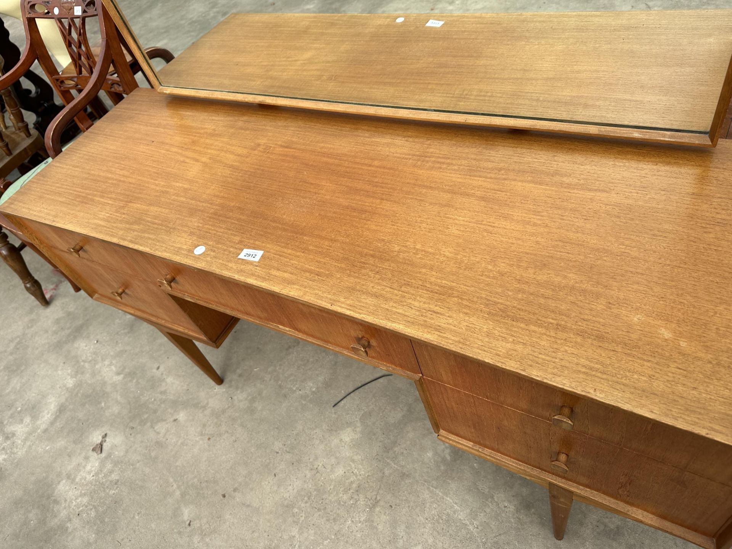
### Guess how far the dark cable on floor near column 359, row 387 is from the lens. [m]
1.87 m.

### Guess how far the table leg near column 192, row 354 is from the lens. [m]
1.86 m.

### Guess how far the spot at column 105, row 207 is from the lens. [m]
1.49 m.

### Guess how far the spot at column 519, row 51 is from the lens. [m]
1.39 m.

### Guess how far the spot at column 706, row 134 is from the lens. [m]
1.19 m.

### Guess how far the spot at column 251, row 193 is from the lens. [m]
1.40 m.

